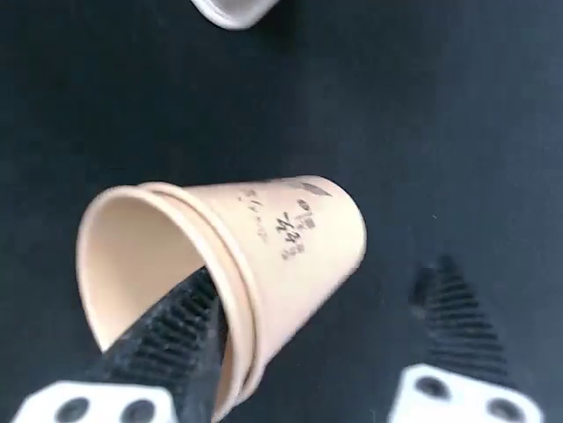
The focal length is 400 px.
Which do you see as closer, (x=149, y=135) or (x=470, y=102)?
(x=149, y=135)

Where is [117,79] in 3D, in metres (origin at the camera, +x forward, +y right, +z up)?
(0.167, -0.066, 0.053)

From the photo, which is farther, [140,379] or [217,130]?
[217,130]

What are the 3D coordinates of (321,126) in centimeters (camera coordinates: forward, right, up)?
(22.8, 2.5, 4.6)

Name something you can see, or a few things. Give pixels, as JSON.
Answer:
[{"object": "paper cup", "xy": [265, 248]}]

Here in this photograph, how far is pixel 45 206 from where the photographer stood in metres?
0.160

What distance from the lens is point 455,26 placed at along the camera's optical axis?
0.233 meters

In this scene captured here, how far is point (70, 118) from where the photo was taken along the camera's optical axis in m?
0.159

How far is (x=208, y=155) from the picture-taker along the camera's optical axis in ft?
0.629

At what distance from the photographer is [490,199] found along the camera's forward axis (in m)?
0.261

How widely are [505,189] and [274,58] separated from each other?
0.560 ft

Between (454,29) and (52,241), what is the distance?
0.782ft

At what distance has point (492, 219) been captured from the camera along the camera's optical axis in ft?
0.866

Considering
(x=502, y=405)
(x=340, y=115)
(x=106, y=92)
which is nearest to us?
(x=502, y=405)

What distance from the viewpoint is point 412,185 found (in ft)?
0.840

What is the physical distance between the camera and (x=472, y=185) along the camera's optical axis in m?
0.258

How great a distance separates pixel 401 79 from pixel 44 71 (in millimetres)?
191

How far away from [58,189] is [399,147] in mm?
190
